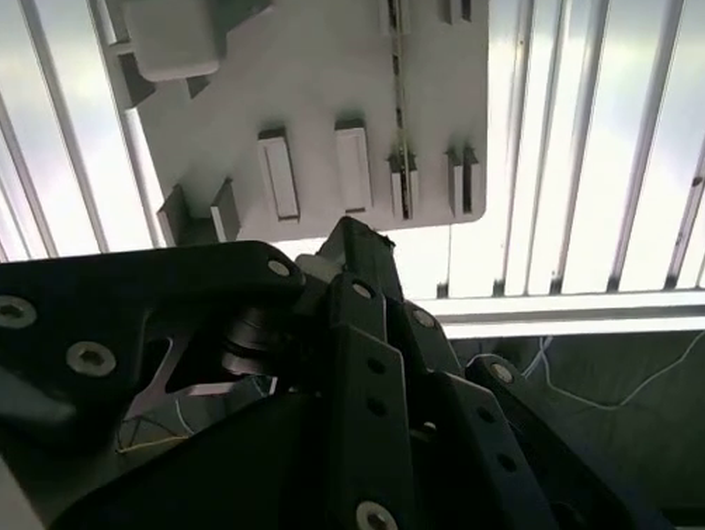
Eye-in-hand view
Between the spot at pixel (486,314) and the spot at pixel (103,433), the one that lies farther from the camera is the spot at pixel (486,314).
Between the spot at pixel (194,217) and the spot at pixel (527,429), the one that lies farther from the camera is the spot at pixel (194,217).
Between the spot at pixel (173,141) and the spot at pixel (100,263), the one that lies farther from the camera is the spot at pixel (173,141).
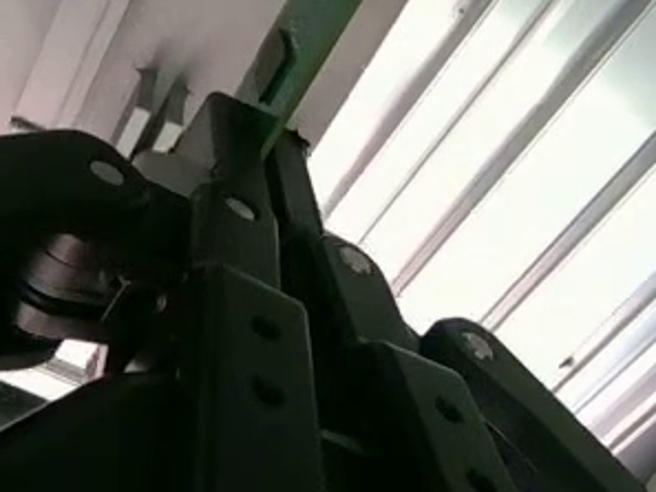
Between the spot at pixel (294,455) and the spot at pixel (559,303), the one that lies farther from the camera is the spot at pixel (559,303).
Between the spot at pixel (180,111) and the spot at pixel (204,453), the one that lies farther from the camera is the spot at pixel (180,111).
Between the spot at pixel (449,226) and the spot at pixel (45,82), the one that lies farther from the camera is the spot at pixel (449,226).
